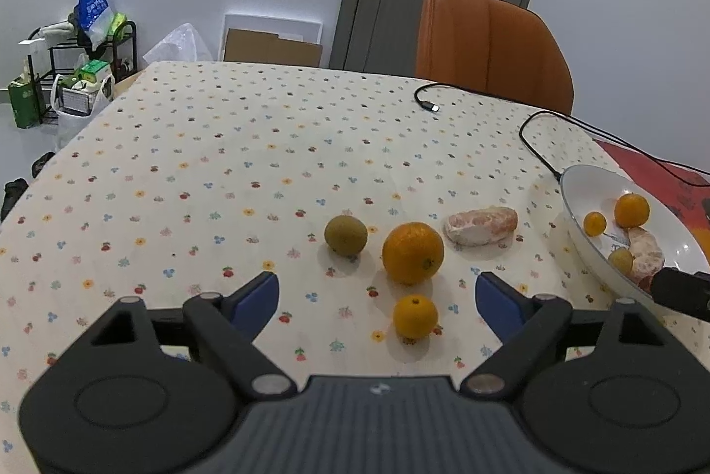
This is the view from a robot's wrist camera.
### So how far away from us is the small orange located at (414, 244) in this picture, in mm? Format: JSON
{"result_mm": 216}

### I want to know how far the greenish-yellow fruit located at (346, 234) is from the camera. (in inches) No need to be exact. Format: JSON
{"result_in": 9}

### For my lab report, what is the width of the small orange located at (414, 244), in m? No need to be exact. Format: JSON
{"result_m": 0.04}

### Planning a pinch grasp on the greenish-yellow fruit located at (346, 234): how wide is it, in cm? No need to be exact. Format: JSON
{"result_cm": 3}

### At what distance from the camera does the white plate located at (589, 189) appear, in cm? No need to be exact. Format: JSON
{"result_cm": 36}

